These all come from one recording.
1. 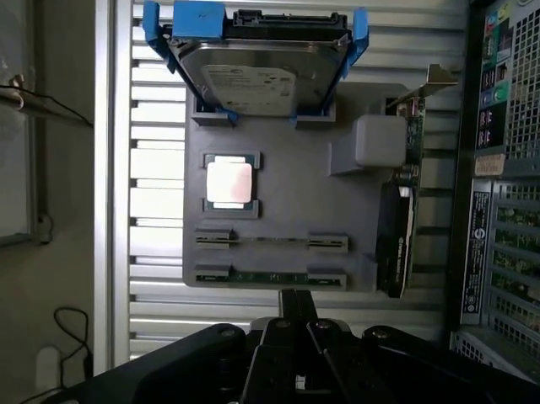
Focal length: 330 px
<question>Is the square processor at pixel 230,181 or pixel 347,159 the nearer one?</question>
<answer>pixel 347,159</answer>
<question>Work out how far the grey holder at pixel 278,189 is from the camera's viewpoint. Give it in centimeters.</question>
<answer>32.8 cm</answer>
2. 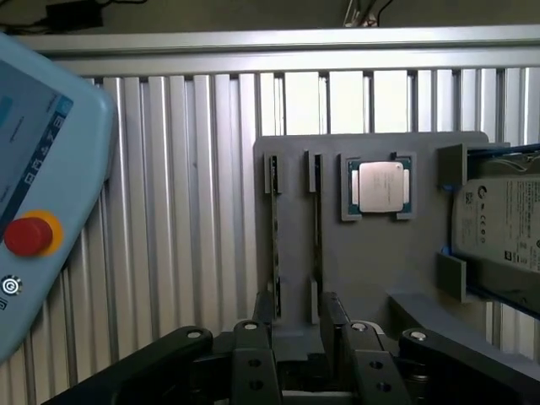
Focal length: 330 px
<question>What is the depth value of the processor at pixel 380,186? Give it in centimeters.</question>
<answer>28.0 cm</answer>
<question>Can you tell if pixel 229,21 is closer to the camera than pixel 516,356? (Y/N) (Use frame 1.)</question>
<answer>Y</answer>
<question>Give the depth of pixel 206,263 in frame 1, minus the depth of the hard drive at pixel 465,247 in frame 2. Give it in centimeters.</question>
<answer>6.3 cm</answer>
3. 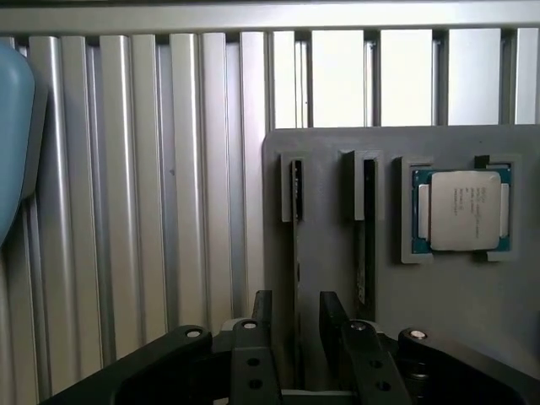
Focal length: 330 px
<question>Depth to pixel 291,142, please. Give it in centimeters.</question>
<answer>18.9 cm</answer>
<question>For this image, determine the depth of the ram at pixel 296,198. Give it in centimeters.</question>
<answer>16.8 cm</answer>
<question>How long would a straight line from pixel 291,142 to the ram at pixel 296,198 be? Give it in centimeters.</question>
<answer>3.9 cm</answer>
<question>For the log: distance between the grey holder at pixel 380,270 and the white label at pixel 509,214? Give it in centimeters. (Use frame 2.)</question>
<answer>11.2 cm</answer>
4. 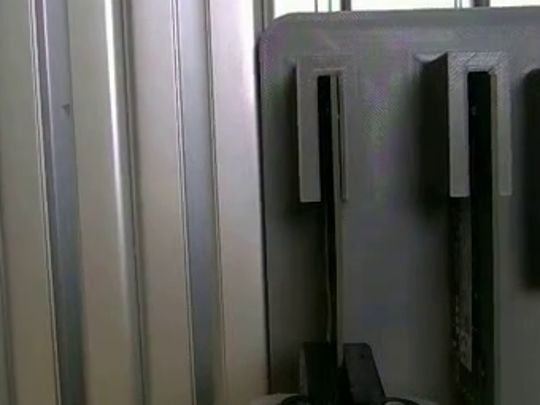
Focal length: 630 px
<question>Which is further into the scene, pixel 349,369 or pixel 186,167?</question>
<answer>pixel 186,167</answer>
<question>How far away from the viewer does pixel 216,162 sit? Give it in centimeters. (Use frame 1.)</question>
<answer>31.4 cm</answer>
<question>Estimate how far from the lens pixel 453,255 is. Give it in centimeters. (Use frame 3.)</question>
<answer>19.1 cm</answer>
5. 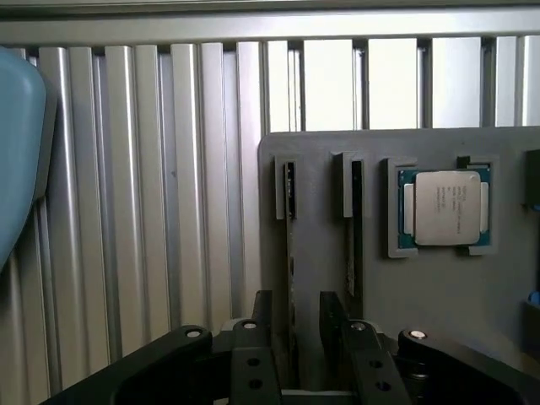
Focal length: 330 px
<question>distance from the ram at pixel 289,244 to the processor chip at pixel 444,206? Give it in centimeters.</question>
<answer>9.1 cm</answer>
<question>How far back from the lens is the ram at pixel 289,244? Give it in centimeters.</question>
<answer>17.9 cm</answer>
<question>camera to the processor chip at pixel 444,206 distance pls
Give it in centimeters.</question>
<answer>18.7 cm</answer>
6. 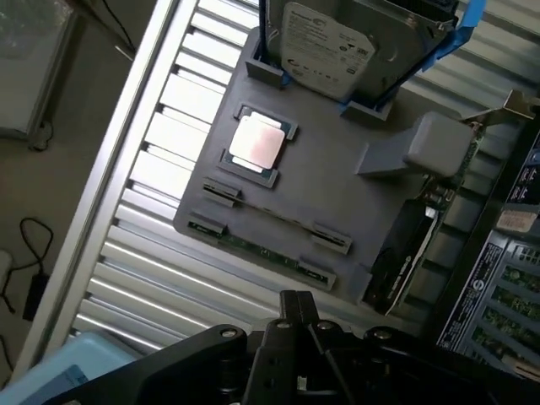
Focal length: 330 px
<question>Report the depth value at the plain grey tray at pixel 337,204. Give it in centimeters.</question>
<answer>31.6 cm</answer>
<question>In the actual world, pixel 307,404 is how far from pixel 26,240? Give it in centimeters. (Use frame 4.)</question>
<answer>10.7 cm</answer>
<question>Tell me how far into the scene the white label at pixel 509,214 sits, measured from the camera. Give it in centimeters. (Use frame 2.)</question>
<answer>22.2 cm</answer>
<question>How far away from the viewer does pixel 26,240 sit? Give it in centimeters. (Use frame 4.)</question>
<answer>18.3 cm</answer>
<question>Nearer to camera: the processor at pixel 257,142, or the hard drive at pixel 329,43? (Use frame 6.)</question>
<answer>the hard drive</answer>
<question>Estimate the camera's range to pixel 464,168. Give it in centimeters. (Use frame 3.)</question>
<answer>18.8 cm</answer>
